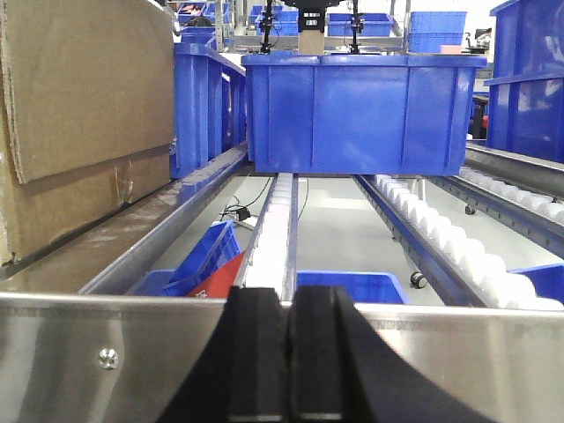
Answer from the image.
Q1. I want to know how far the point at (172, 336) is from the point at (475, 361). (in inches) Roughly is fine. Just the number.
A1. 5

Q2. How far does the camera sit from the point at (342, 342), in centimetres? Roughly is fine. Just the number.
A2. 9

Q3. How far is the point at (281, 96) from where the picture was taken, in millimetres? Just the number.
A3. 646

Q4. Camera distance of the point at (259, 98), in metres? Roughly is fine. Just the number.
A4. 0.65

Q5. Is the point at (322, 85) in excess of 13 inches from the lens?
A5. Yes

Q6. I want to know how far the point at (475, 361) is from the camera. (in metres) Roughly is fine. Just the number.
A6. 0.20

